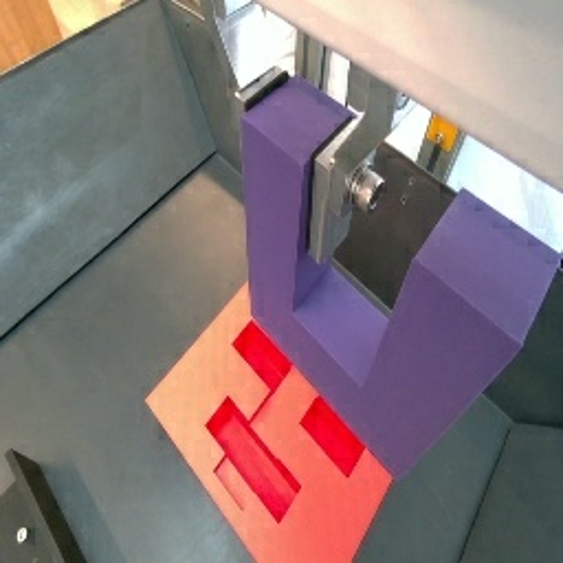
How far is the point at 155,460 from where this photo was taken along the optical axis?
1.288 feet

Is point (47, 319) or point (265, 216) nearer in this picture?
point (265, 216)

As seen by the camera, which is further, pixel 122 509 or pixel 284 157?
pixel 122 509

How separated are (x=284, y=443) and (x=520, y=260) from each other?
29.8cm

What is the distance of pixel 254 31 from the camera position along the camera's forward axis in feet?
0.41

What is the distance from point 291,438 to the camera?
0.35 m

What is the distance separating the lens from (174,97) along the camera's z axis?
0.57 m

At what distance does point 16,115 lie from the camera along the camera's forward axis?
1.518 feet

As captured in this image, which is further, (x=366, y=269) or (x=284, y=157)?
(x=366, y=269)

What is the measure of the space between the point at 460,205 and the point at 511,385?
38.5 cm

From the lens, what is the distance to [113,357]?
44.7cm

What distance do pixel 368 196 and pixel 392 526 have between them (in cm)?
35.0

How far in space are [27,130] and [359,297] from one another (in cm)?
51.2

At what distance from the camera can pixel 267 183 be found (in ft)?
0.43

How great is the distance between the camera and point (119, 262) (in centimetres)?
51.1

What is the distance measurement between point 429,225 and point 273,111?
0.34 meters

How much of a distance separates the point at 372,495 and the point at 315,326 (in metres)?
0.23

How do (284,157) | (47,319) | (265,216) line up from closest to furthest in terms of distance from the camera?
(284,157), (265,216), (47,319)

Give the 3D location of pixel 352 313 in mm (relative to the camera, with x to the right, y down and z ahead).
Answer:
(38, 12, 166)

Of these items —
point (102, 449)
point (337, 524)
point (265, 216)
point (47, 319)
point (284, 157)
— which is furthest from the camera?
point (47, 319)

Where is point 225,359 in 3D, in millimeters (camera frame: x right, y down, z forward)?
(-56, 67, 389)

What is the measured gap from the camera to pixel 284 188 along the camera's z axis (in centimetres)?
12.3

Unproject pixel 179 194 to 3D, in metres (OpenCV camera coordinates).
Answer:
(-0.159, -0.108, 0.569)
